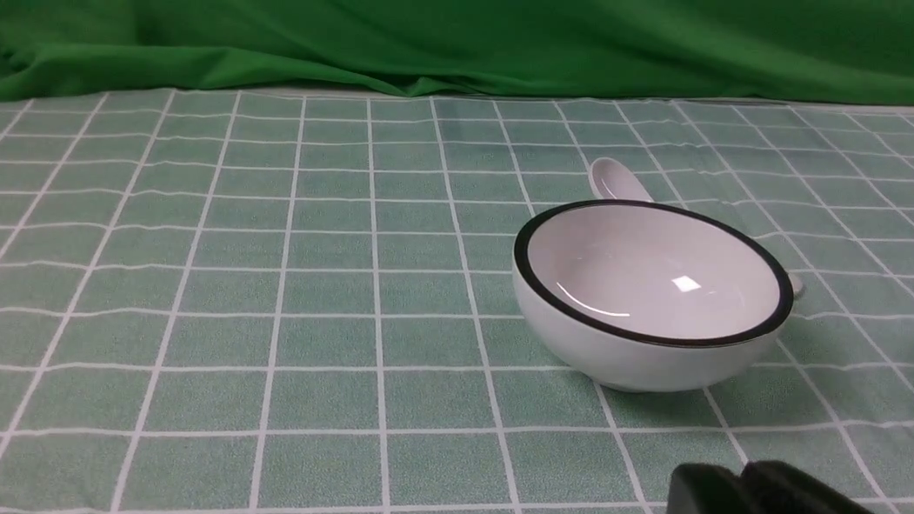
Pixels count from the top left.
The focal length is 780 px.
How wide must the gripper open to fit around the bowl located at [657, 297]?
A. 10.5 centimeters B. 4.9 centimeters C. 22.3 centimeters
A
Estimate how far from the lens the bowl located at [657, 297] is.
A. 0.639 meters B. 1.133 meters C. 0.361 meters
C
